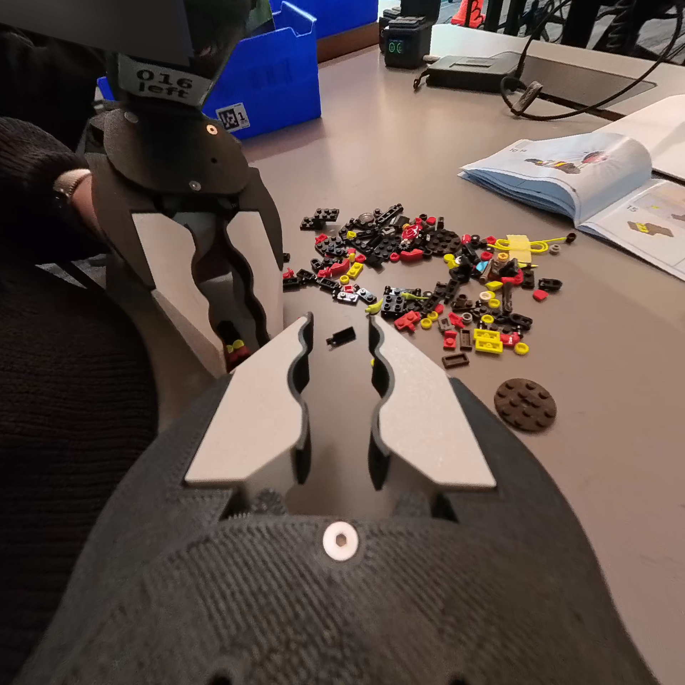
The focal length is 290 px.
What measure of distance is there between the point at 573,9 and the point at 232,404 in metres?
2.560

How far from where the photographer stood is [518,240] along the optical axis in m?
0.244

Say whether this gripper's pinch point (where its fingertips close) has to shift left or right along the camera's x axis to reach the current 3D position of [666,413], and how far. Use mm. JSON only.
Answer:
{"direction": "right", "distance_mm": 179}

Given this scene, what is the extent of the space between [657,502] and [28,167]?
451 millimetres

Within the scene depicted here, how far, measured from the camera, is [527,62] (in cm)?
45.8

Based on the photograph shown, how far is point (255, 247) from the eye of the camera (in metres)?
0.176

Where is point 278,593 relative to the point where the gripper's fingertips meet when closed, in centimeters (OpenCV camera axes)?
(-1.0, 5.3, -10.9)

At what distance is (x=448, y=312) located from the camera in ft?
0.712

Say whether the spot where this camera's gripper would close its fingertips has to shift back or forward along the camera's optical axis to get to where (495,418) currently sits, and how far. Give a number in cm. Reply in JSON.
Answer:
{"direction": "back", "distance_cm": 7.4}

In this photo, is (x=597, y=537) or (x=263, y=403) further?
(x=597, y=537)

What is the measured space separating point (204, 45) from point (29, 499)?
0.220m

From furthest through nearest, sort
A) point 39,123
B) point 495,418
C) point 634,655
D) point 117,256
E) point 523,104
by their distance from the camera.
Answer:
1. point 39,123
2. point 523,104
3. point 117,256
4. point 495,418
5. point 634,655

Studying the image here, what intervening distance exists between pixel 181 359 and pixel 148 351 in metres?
0.037

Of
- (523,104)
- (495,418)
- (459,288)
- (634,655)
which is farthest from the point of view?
(523,104)

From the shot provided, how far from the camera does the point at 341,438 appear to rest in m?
0.176

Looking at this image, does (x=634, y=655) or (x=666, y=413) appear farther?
(x=666, y=413)

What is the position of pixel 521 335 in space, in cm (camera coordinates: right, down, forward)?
(12.0, -0.5, 19.3)

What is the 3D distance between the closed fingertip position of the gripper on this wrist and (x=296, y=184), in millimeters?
274

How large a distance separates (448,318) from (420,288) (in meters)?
0.040

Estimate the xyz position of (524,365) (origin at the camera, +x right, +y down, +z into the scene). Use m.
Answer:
(0.118, 0.015, 0.186)

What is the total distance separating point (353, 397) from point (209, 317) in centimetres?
10.0

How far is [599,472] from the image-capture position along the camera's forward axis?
0.486 ft

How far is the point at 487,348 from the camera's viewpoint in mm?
191

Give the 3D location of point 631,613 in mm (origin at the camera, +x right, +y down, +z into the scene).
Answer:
(120, 113, 120)

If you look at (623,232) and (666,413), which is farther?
(623,232)

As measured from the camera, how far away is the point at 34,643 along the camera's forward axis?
0.406 feet

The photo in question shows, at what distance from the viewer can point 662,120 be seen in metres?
0.310
